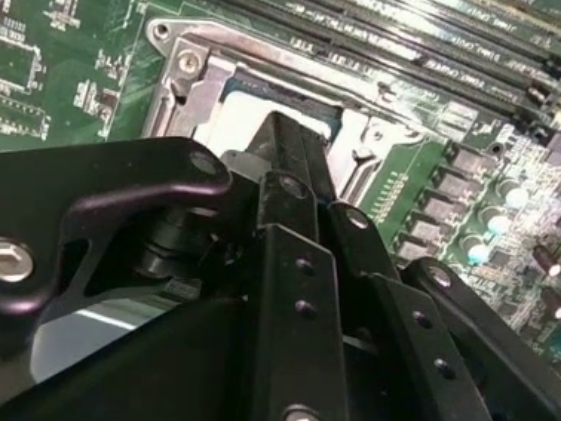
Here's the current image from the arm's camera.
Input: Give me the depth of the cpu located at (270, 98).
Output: 0.202m.
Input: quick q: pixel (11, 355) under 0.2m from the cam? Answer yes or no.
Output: Yes.
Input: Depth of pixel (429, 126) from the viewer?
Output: 0.214m.
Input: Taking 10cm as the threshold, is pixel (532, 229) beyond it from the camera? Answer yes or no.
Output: Yes.
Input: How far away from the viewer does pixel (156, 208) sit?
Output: 0.104m.
